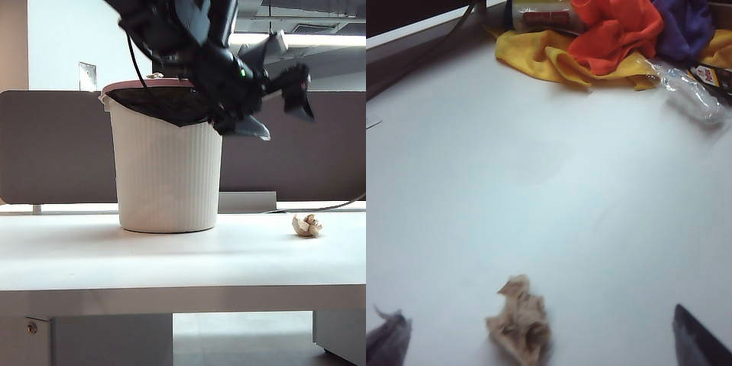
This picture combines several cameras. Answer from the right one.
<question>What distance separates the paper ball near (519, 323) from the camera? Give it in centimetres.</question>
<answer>The paper ball near (519, 323) sits about 24.8 centimetres away.</answer>
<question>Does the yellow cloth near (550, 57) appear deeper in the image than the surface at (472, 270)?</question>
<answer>Yes</answer>
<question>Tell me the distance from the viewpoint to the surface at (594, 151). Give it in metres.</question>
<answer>0.418 metres.</answer>
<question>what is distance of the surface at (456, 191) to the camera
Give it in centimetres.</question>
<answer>The camera is 36.0 centimetres from the surface at (456, 191).</answer>
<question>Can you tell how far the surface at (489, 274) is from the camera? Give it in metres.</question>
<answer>Maybe 0.300 metres.</answer>
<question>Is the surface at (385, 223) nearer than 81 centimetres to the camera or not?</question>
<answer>Yes</answer>
